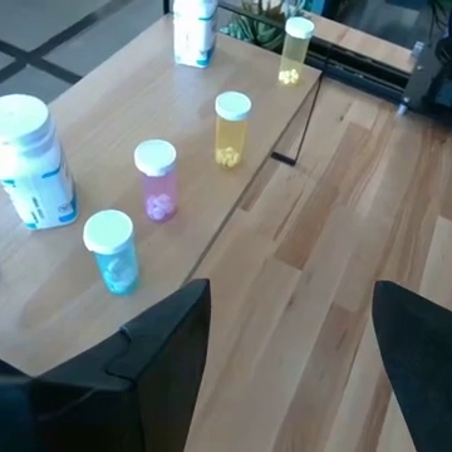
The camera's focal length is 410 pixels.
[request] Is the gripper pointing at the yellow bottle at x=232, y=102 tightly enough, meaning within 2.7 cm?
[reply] no
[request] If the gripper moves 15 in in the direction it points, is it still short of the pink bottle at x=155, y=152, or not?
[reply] no
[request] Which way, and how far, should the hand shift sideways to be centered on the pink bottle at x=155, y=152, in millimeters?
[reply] left 82 mm
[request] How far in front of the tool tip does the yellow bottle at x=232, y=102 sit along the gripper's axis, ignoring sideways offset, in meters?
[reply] ~0.225 m
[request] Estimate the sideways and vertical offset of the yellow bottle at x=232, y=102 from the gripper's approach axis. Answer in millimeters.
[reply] left 34 mm and up 41 mm
